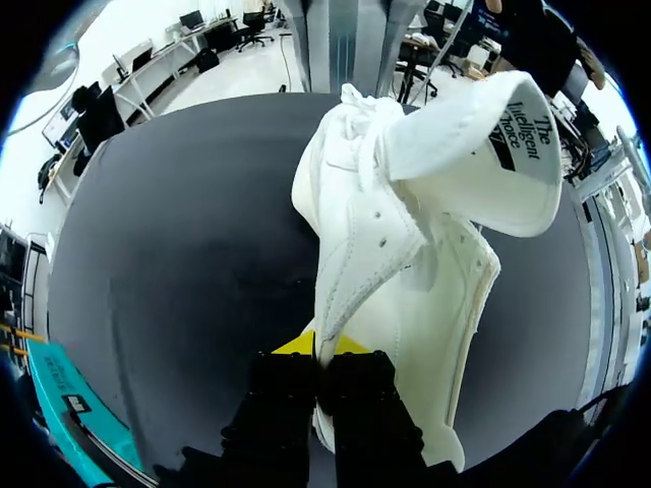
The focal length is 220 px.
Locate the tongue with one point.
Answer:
(473, 142)

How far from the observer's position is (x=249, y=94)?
1.613m

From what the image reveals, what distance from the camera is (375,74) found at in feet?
1.663

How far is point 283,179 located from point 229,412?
0.283 meters

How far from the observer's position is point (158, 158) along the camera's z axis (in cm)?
29.5

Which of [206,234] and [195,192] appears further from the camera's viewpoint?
[195,192]

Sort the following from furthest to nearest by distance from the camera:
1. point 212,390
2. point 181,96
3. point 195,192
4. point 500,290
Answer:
point 181,96
point 195,192
point 500,290
point 212,390

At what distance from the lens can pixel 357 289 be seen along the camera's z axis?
81 mm

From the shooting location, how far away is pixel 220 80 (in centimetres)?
181.8

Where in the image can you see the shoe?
[407,234]

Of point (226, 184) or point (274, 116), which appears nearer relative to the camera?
point (226, 184)

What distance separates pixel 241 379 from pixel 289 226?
0.174 meters

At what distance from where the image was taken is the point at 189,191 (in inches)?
10.19

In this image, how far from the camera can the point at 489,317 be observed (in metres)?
0.189

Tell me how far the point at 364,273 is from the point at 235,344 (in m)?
0.177

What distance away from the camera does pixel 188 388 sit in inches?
6.77

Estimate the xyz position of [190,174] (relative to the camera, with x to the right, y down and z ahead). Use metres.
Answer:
(-0.205, -0.115, 0.271)

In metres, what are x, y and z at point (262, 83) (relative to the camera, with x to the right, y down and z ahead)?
(-0.628, -1.714, 1.672)
